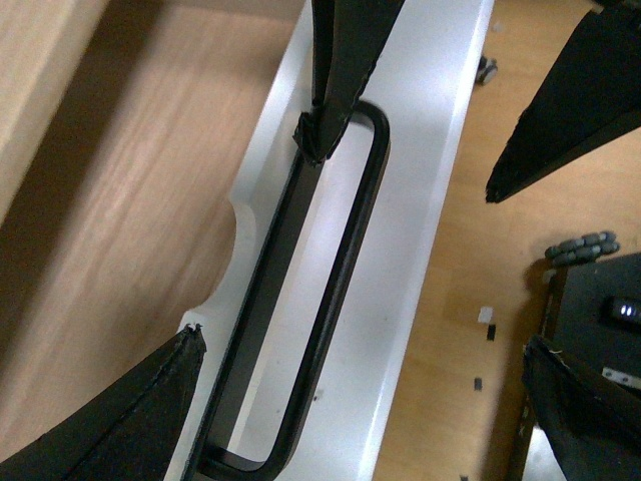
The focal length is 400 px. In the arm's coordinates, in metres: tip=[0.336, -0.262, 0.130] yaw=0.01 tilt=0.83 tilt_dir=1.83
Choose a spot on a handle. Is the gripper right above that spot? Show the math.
Handle: pixel (338, 291)
Spot straight below the gripper: (400, 351)
Offset right in the image ≈ -0.015 m
Offset up in the image ≈ 0.018 m
Image right, in the arm's axes = (cos(yaw), sin(yaw)) = (cos(0.01), sin(0.01)) = (1.000, 0.010)
Image up, in the arm's axes = (-sin(yaw), cos(yaw)) = (-0.010, 1.000)
Move = offset right * image right + offset up * image up = -0.015 * (1.000, 0.010) + 0.018 * (-0.010, 1.000) = (-0.015, 0.018) m
Goal = tip + move = (0.336, -0.262) + (-0.015, 0.018) = (0.321, -0.244) m
Distance to move = sqrt((-0.015)^2 + 0.018^2) = 0.023 m
Lined up (within 0.02 m)? 0.023 >= 0.02, so no
